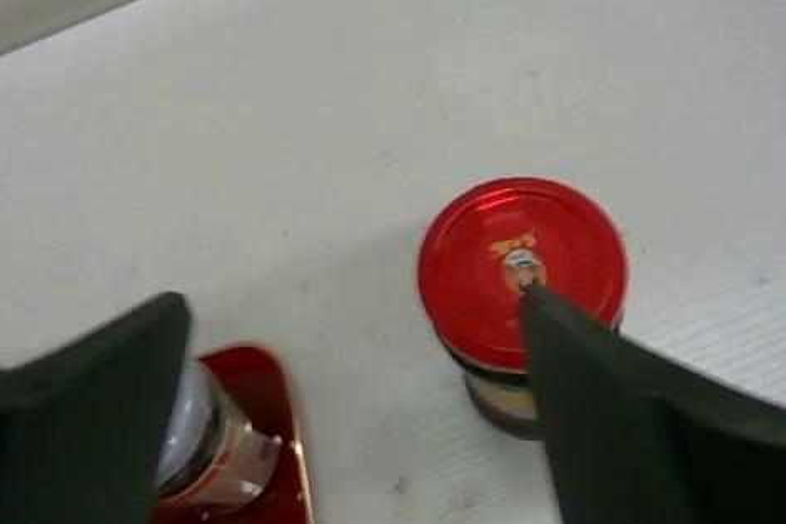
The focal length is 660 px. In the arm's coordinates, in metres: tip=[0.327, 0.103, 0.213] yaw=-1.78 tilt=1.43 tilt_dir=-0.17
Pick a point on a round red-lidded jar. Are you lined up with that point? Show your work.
Round red-lidded jar: pixel (511, 234)
Going straight down, the gripper lands at: (483, 469)
Error right in the picture ~ 0.034 m
Error up in the picture ~ 0.046 m
Picture right, in the arm's axes = (cos(yaw), sin(yaw)) = (cos(-1.78), sin(-1.78)) = (-0.208, -0.978)
Picture up, in the arm's axes = (-sin(yaw), cos(yaw)) = (0.978, -0.208)
Move = error right * picture right + error up * picture up = 0.034 * (-0.208, -0.978) + 0.046 * (0.978, -0.208) = (0.038, -0.043) m
New position = tip + move = (0.327, 0.103) + (0.038, -0.043) = (0.365, 0.060) m
Length of the move = sqrt(0.038**2 + (-0.043)**2) = 0.057 m
Lined up (within 0.02 m)? 0.057 >= 0.02, so no
